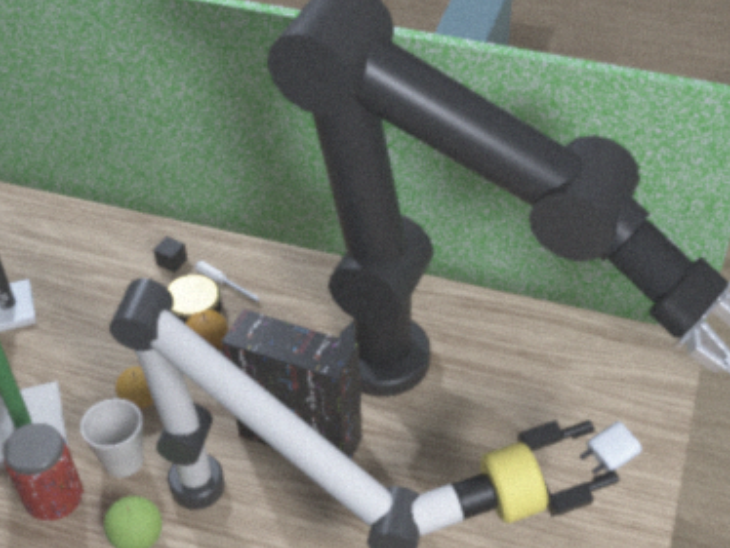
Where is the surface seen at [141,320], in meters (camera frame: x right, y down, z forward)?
(-0.244, 0.052, 1.259)

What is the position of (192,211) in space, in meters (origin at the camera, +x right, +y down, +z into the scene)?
(-0.331, -0.118, 2.226)

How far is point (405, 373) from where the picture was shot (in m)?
1.63

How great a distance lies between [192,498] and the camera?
4.920ft

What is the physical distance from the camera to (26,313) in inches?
69.14

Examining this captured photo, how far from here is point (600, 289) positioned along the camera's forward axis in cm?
202.7

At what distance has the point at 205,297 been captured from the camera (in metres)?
1.74

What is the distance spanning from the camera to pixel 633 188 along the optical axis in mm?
1406

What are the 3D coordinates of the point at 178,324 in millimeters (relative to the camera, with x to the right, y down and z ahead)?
(-207, 57, 1284)

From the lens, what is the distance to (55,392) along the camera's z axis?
164.8 centimetres

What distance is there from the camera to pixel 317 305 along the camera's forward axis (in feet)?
5.82

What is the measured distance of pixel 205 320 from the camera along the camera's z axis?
5.501ft
